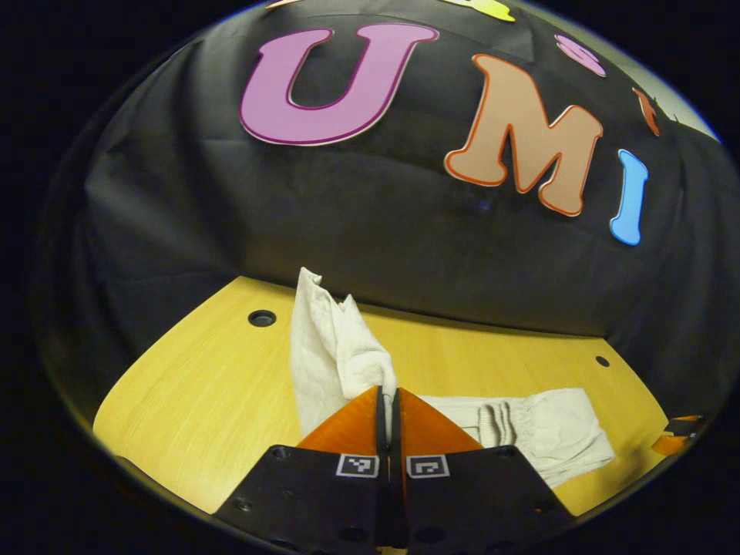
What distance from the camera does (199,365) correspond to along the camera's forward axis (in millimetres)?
321

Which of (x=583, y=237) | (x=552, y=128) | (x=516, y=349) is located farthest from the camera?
(x=516, y=349)

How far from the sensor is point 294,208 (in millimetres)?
417

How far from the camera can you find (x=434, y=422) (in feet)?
0.303

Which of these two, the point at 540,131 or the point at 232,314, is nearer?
the point at 540,131

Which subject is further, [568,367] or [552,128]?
[568,367]

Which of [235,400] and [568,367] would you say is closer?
[235,400]

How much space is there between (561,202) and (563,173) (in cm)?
6.7

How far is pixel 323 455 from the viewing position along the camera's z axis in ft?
0.205

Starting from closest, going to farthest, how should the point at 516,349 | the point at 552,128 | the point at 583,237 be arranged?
the point at 552,128, the point at 583,237, the point at 516,349

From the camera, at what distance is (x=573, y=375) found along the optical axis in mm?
366

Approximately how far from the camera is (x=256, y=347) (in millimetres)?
402

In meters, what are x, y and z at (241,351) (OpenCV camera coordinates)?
(-0.234, 0.147, 0.384)

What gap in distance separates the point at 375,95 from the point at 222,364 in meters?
0.551

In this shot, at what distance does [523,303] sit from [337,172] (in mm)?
482

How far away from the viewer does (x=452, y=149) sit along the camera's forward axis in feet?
1.075

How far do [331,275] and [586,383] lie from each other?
24.98 inches

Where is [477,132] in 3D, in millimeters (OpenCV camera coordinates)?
(164, -267, 303)

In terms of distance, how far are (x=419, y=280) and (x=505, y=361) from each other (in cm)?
27.3

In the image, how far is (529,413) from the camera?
0.942 feet

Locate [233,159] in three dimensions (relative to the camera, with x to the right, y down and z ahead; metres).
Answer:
(-0.256, -0.243, 0.354)

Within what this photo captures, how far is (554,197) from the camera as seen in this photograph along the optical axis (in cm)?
34.1

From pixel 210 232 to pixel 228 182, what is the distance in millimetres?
132
